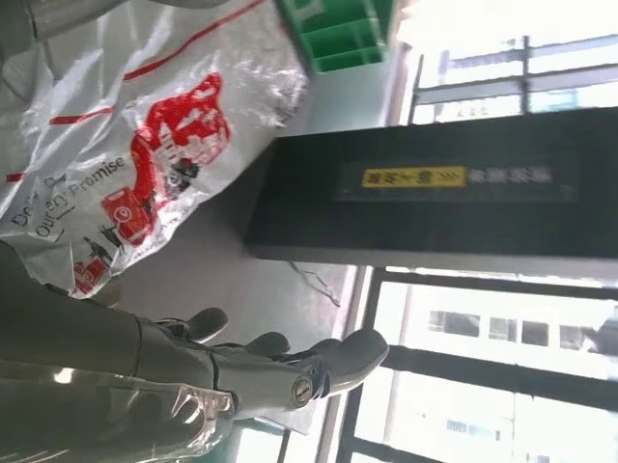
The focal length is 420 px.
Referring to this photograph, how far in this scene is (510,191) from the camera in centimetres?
36.3

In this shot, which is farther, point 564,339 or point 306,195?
point 564,339

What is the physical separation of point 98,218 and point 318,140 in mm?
268

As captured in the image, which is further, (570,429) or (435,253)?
(570,429)

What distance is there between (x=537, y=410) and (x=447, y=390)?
0.509 metres

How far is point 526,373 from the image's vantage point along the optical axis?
2.715 m

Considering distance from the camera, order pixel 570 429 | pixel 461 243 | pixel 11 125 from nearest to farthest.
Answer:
pixel 11 125 → pixel 461 243 → pixel 570 429

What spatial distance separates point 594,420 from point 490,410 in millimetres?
528

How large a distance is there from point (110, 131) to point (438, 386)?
117.28 inches

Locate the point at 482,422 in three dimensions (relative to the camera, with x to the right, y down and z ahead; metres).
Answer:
(1.073, 1.195, 2.657)

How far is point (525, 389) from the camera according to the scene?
8.773 feet

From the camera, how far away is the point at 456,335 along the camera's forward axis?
9.818 feet

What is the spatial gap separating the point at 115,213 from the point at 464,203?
0.286m

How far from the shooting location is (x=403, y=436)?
2.764m

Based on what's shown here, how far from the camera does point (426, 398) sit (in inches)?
111.57

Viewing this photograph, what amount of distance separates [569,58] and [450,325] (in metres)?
1.960

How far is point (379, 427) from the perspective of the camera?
2.860 m

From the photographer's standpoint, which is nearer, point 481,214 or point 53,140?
point 53,140

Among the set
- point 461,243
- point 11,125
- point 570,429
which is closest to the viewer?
point 11,125

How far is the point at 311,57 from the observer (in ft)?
1.977

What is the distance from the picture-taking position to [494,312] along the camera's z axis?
2.970 meters

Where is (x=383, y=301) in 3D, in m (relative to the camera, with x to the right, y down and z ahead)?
(0.577, 0.548, 3.309)

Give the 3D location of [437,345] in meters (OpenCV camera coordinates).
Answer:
(0.901, 0.808, 3.002)
